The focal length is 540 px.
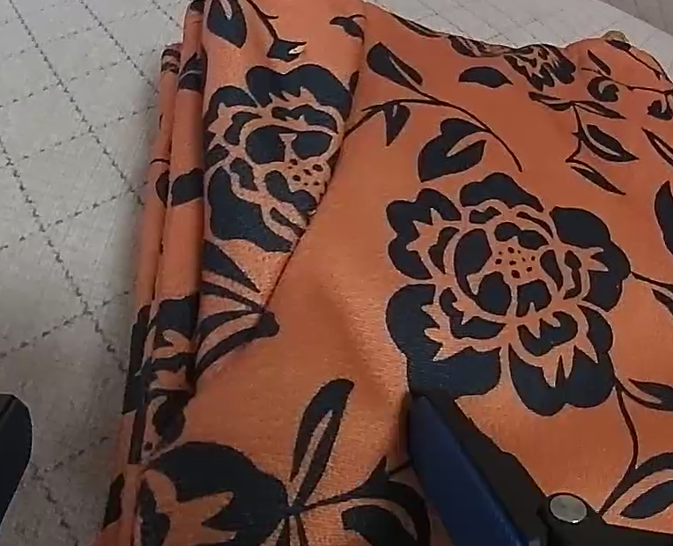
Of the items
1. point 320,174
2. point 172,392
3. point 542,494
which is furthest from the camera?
point 320,174

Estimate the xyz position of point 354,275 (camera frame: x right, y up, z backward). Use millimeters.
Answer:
(4, -1, -126)

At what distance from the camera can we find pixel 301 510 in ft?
0.311

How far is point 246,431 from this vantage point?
0.324ft

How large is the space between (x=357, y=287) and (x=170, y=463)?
0.057m

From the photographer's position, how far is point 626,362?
0.450ft

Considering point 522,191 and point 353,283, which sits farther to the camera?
point 522,191

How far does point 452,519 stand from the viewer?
0.304ft

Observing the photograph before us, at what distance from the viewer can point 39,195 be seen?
0.625 ft

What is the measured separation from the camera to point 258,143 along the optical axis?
14.0 cm

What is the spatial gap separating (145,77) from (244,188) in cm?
14.9

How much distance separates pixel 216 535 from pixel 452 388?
62 mm

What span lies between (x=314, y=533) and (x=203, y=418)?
0.031 meters

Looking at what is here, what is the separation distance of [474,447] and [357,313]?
1.60 inches

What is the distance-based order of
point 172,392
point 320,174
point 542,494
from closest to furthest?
1. point 542,494
2. point 172,392
3. point 320,174

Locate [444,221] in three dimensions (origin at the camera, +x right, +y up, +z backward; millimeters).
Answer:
(30, 14, -146)

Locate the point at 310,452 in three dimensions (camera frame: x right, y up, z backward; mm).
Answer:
(-4, -34, -101)

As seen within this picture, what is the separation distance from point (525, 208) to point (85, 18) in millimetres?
250

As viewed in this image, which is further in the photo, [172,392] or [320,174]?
[320,174]

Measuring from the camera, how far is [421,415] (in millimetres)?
110

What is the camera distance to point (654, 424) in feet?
0.419

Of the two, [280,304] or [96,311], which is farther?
[96,311]

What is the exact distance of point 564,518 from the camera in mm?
77
